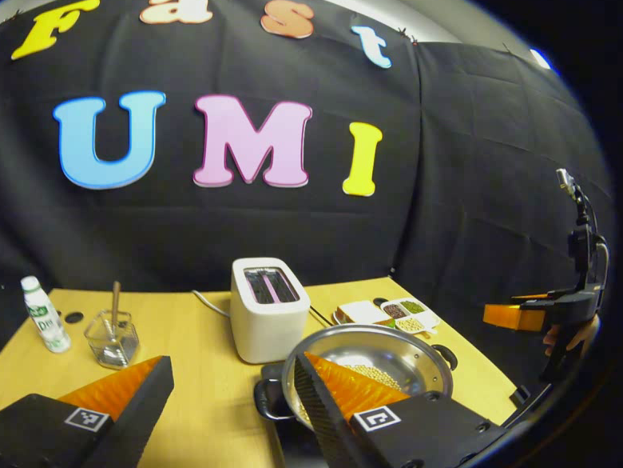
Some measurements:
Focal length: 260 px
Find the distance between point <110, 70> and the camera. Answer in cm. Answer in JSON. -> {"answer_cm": 40.4}
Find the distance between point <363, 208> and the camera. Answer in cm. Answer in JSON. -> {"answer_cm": 95.2}
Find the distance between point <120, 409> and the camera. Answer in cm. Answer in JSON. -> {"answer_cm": 5.5}
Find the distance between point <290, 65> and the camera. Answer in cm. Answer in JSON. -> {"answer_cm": 65.5}
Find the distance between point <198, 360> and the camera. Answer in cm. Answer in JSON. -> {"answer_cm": 41.6}
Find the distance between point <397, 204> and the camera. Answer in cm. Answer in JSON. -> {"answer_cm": 103.1}
